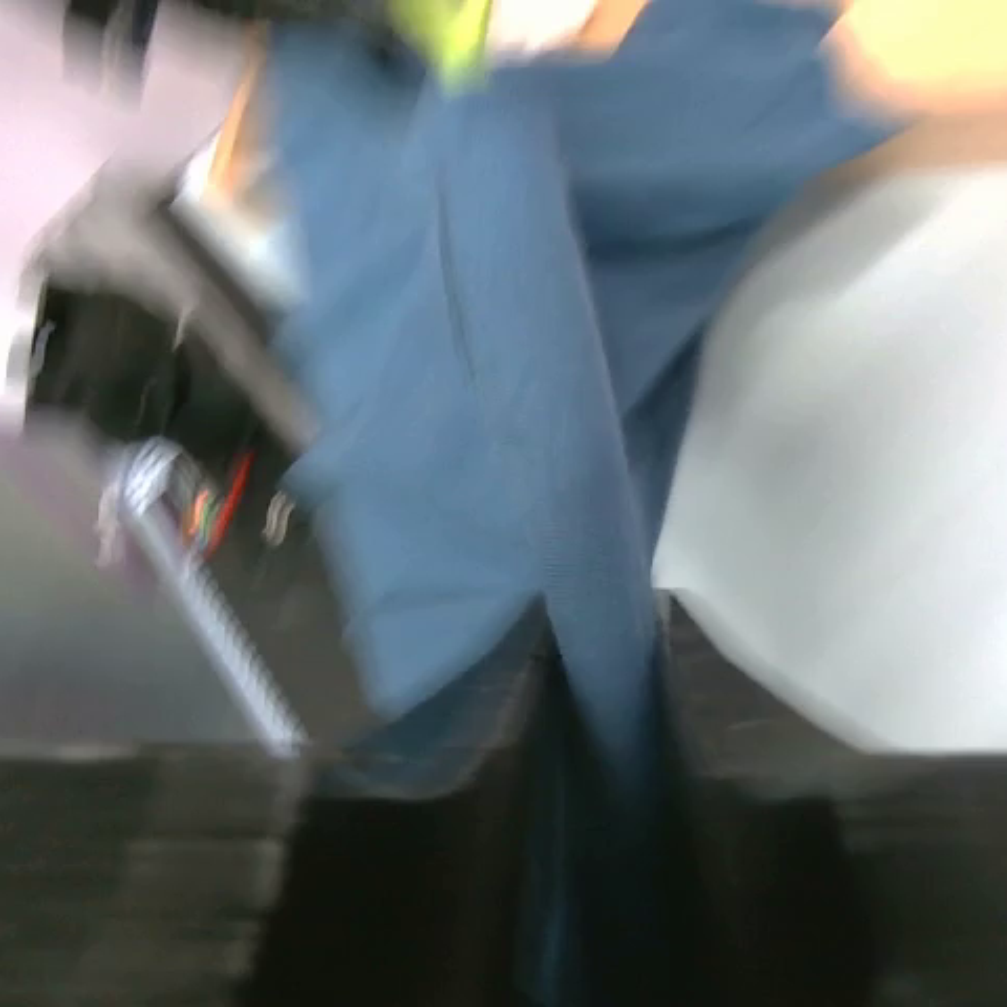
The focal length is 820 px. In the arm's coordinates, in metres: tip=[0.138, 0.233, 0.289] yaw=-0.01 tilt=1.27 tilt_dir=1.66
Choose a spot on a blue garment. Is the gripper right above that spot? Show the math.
Blue garment: at (525, 242)
Going straight down, the gripper lands at: (795, 738)
Error right in the picture ≈ 0.006 m (measured parallel to the ground, though from here the point appears left of the landing spot)
Error up in the picture ≈ 0.040 m
Picture right, in the arm's axes = (cos(yaw), sin(yaw)) = (cos(-0.01), sin(-0.01)) = (1.000, -0.010)
Picture up, in the arm's axes = (-sin(yaw), cos(yaw)) = (0.010, 1.000)
Move = error right × picture right + error up × picture up = 0.006 × (1.000, -0.010) + 0.040 × (0.010, 1.000) = (0.006, 0.040) m
Goal = tip + move = (0.138, 0.233) + (0.006, 0.040) = (0.144, 0.273) m
Length of the move = √(0.006² + 0.040²) = 0.040 m
Lined up (within 0.02 m)? 0.040 ≥ 0.02, so no
